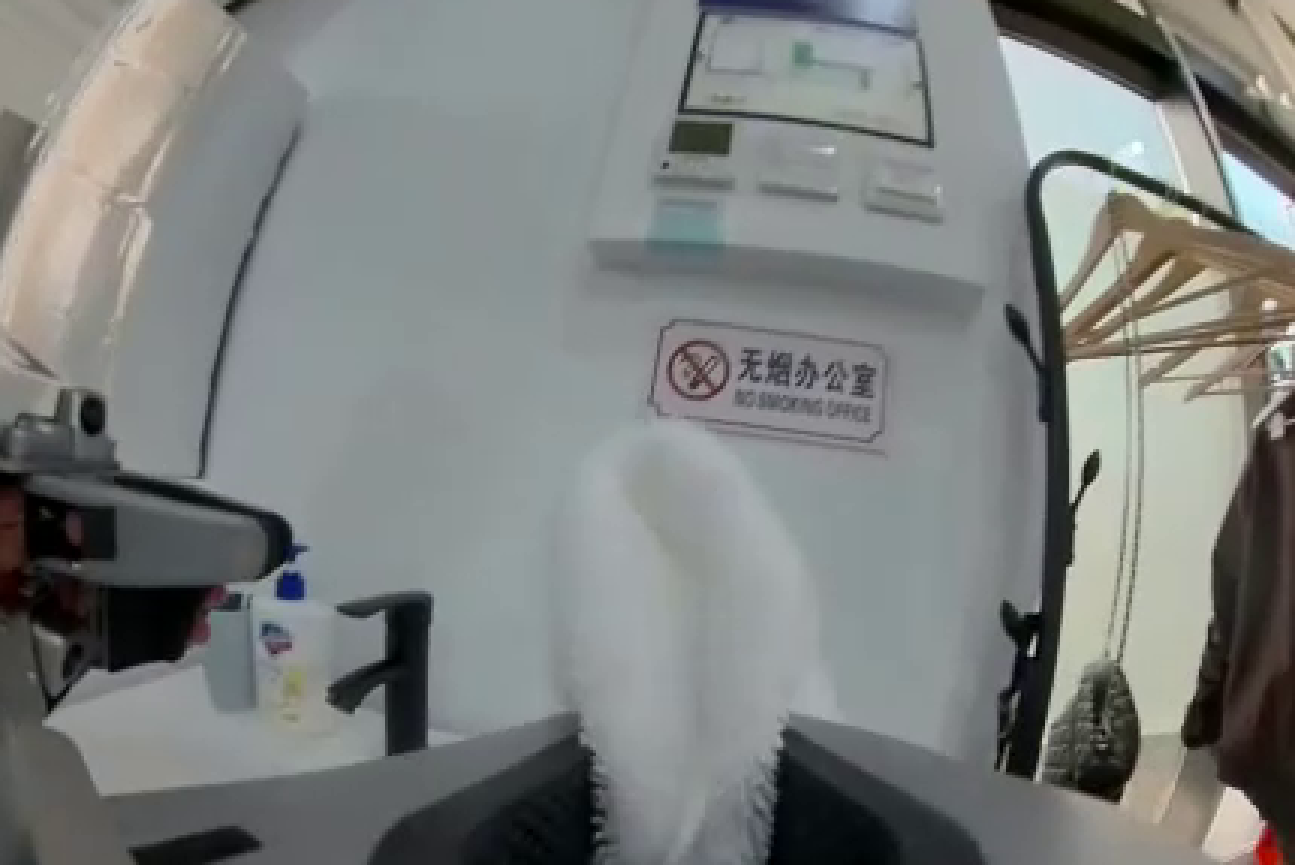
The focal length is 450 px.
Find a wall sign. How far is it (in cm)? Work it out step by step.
Pixel: (769, 387)
Edges: (655, 367), (887, 400)
Apparent size = √((887 − 655)² + (400 − 367)²) = 234 px
Actual size ≈ 24.8 cm
Distance = focal length × actual size / apparent size = 450 × 24.8 / 234 = 47.7 cm
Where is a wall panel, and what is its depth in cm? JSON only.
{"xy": [790, 73], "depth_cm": 43.3}
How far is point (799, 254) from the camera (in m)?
0.426
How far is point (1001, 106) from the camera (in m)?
0.423
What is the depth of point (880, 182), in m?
0.419
